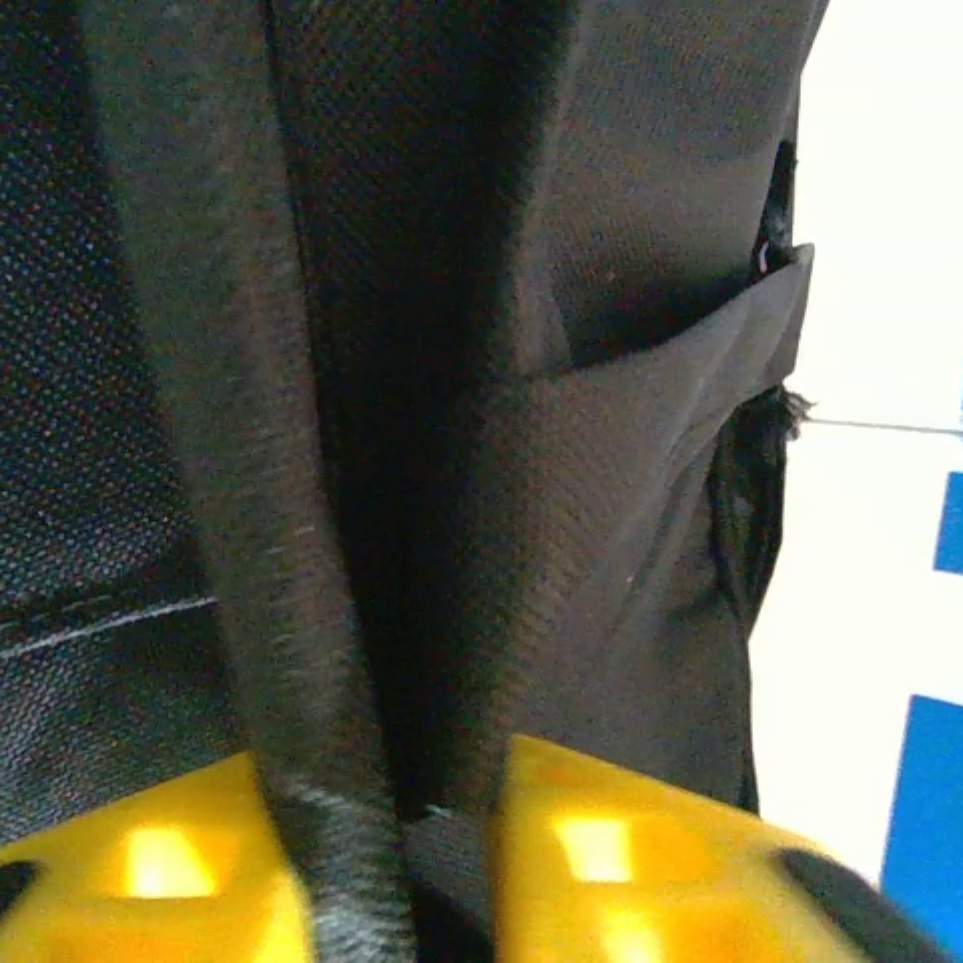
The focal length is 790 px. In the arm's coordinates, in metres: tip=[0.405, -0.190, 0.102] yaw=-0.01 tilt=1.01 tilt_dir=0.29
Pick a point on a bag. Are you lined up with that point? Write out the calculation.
Bag: at (281, 380)
Going straight down, the gripper lands at: (405, 773)
Offset right in the image: about -0.016 m
Offset up in the image: about 0.048 m
Image right, in the arm's axes = (cos(yaw), sin(yaw)) = (cos(-0.01), sin(-0.01)) = (1.000, -0.010)
Image up, in the arm's axes = (-sin(yaw), cos(yaw)) = (0.010, 1.000)
Move = offset right * image right + offset up * image up = -0.016 * (1.000, -0.010) + 0.048 * (0.010, 1.000) = (-0.016, 0.048) m
New position = tip + move = (0.405, -0.190) + (-0.016, 0.048) = (0.389, -0.142) m
Length of the move = sqrt((-0.016)^2 + 0.048^2) = 0.051 m
Lined up (within 0.02 m)? 0.051 >= 0.02, so no
